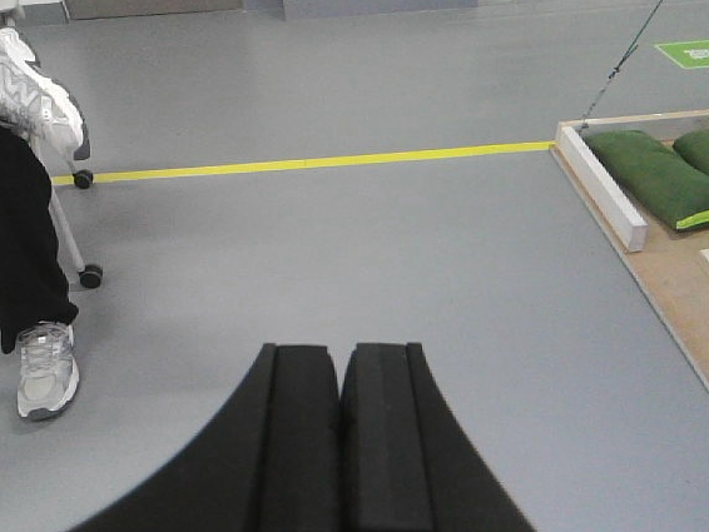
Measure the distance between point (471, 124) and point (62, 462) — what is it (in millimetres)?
1573

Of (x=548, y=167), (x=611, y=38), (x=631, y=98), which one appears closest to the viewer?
(x=548, y=167)

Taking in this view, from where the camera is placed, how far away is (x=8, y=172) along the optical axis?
108.7 centimetres

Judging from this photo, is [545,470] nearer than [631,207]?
Yes

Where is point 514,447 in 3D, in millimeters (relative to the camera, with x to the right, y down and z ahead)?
(282, 321, 1136)

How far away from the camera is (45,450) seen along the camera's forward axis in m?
1.190

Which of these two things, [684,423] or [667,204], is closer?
[684,423]

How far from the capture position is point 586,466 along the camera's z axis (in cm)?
110.1

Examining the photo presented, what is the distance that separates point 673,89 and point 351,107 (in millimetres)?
1163

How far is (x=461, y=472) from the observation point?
0.094 metres

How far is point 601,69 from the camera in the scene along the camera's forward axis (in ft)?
7.900

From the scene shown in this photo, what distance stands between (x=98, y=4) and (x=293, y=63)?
1350 millimetres

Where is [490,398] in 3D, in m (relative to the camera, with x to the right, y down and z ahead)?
(0.260, 0.254, 1.219)

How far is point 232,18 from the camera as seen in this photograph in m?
3.171

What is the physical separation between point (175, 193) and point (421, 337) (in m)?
0.930

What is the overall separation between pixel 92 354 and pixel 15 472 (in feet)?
0.939

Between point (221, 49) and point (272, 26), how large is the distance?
35.5 cm

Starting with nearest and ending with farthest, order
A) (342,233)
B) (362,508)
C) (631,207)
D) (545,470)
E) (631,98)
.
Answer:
1. (362,508)
2. (545,470)
3. (631,207)
4. (342,233)
5. (631,98)

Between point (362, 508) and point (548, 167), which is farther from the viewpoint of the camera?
point (548, 167)

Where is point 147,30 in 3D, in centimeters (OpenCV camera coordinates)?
(-105.3, -119.7, 311.2)

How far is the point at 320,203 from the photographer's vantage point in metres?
1.786

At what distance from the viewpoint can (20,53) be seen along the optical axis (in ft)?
3.543

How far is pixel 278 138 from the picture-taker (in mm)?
2118
